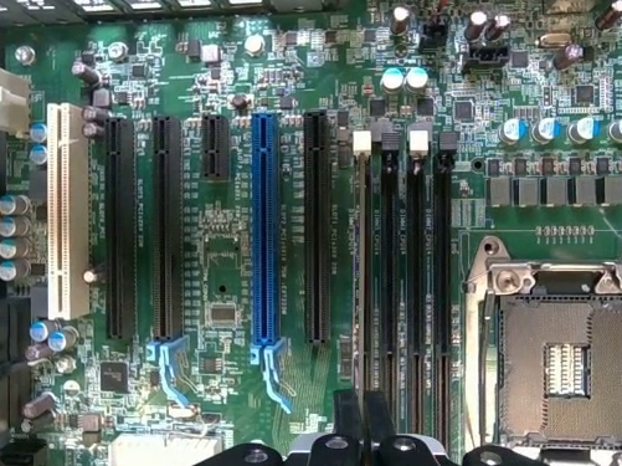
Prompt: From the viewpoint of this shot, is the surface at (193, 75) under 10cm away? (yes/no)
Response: no

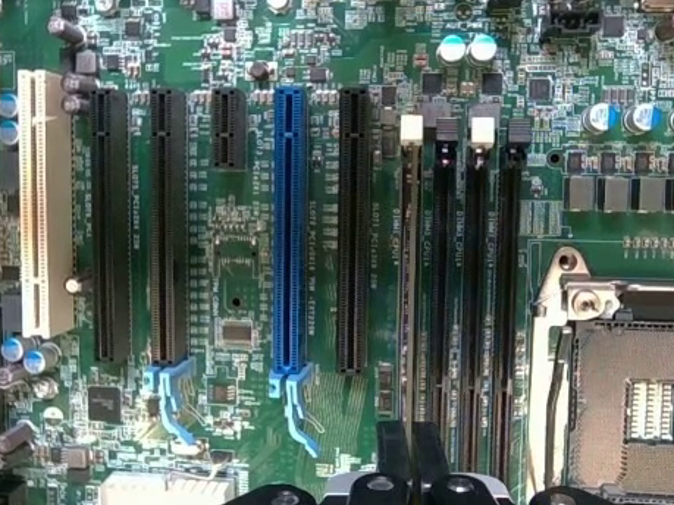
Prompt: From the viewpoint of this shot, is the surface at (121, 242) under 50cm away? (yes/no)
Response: yes

